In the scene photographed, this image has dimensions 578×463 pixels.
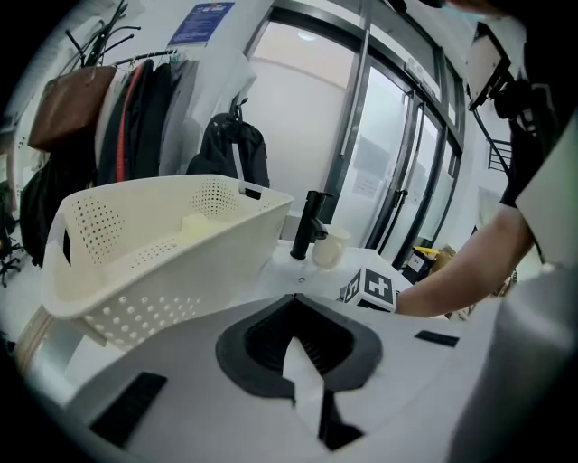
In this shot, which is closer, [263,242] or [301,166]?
[263,242]

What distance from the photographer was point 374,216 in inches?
54.94

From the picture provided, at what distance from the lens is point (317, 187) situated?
113.5 centimetres

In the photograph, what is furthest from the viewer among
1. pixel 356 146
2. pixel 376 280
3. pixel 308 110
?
pixel 356 146

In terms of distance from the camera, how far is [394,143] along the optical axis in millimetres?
1073

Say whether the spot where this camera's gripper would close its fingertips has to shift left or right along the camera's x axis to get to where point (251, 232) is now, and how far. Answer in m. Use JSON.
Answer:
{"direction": "left", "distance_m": 0.057}

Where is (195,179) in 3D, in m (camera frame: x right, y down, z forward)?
(-0.236, -0.123, 0.286)

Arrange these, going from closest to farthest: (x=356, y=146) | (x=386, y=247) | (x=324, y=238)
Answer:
(x=324, y=238) < (x=356, y=146) < (x=386, y=247)

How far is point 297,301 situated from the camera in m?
0.095

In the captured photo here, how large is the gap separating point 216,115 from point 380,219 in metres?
1.673

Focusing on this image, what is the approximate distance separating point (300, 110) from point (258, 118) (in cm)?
32.6

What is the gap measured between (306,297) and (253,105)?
121.5 centimetres

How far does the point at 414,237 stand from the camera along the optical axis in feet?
5.315

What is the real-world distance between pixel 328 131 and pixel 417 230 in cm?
185.5

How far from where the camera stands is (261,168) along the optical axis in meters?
0.504

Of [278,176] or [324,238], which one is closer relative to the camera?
[324,238]

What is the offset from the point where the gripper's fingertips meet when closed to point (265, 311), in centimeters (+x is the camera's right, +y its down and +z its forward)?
(-2.4, -0.1, -3.2)

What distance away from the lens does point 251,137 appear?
1.604 feet

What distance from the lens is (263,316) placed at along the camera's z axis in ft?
0.238

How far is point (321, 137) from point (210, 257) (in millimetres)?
1195

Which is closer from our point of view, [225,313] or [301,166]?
[225,313]

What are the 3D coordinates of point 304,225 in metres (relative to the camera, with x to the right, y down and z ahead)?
(0.033, -0.009, 0.332)

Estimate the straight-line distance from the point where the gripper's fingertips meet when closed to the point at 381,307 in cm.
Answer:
14.1

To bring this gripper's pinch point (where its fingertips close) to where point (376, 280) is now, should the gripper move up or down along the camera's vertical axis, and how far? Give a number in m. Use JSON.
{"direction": "down", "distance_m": 0.028}

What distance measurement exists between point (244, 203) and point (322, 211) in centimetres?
94.8

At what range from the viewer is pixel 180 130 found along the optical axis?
0.330 meters

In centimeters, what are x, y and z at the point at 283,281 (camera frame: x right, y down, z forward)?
(-1.9, 12.7, 31.8)
